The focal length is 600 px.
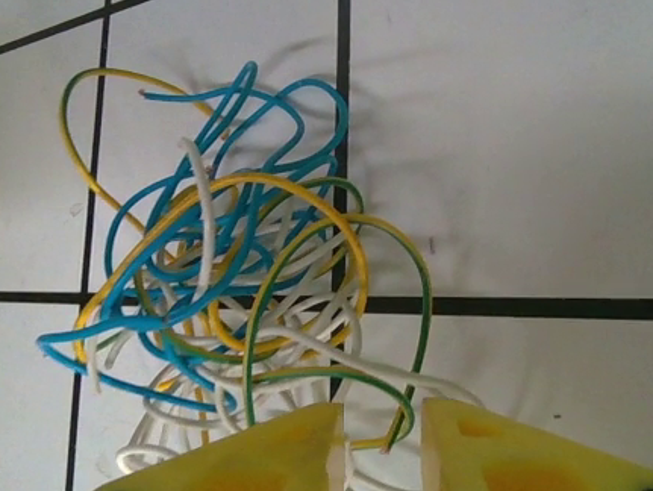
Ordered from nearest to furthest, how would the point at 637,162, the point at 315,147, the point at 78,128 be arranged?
the point at 637,162, the point at 315,147, the point at 78,128

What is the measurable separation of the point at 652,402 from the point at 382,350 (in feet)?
0.185

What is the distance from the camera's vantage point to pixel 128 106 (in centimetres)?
19.9

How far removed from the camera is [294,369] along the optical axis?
0.129 m

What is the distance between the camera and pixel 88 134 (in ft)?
0.687

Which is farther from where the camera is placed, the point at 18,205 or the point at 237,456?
the point at 18,205

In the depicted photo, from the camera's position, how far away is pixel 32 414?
212mm

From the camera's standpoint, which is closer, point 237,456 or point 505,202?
point 237,456

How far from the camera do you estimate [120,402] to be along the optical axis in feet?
0.615

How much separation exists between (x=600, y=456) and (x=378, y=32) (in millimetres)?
110

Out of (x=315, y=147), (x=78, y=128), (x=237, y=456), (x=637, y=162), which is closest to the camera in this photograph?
(x=237, y=456)

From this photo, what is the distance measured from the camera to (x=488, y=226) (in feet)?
0.413

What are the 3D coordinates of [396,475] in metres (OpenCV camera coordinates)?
(0.016, 0.050, 0.134)

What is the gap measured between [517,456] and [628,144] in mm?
69

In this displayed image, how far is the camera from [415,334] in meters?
0.134

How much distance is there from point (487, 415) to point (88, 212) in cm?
16.3

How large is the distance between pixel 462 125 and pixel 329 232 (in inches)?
1.59

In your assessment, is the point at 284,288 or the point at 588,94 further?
the point at 284,288

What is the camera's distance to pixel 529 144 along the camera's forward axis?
0.122 m

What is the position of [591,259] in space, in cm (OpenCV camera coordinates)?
(5.2, 0.3, 11.3)

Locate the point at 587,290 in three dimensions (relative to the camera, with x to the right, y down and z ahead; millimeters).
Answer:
(51, 9, 114)

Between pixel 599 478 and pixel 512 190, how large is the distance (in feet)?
0.229

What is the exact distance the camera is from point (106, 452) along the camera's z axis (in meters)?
0.189
